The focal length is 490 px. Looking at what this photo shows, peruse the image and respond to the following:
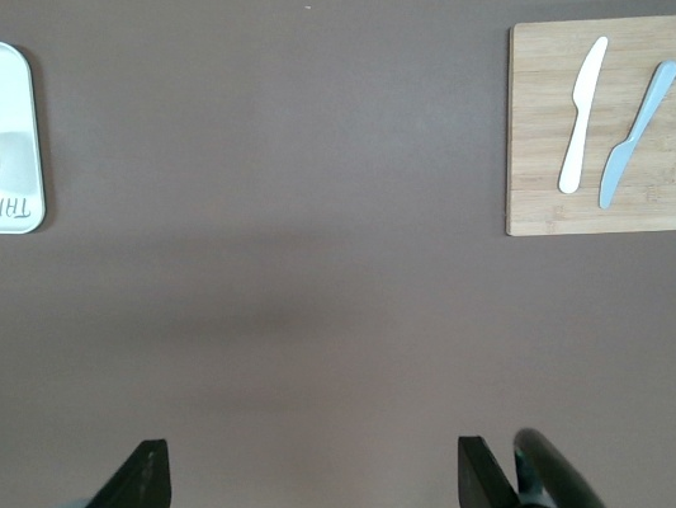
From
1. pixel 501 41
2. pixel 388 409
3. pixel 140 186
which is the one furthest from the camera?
pixel 388 409

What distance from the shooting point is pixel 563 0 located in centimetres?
55.0

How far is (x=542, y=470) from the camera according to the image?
11.5cm

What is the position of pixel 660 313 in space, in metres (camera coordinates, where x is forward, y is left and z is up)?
(0.607, -0.407, -0.075)

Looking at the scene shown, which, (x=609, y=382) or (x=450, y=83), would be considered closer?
(x=450, y=83)

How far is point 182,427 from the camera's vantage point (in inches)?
25.63

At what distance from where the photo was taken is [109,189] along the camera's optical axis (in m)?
0.601

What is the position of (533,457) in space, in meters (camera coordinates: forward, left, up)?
(0.123, -0.050, -0.052)

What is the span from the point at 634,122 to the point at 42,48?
0.688 metres

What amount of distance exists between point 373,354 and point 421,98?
31.9 centimetres

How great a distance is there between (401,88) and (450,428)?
436mm

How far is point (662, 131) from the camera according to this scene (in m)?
0.556

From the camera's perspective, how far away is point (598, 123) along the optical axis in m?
0.557

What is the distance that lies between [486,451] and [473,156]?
495 mm

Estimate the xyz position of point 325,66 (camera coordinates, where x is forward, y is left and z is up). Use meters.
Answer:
(0.570, 0.015, 0.216)

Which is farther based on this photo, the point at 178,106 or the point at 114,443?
the point at 114,443

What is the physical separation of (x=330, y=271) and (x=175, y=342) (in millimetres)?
221

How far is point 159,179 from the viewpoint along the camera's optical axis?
59.8 cm

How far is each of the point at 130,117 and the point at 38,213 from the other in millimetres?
166

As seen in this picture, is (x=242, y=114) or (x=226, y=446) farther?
(x=226, y=446)

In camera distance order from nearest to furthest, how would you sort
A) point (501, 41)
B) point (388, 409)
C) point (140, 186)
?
point (501, 41) < point (140, 186) < point (388, 409)

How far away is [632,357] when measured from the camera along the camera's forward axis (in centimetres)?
61.8

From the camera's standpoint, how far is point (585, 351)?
618 mm
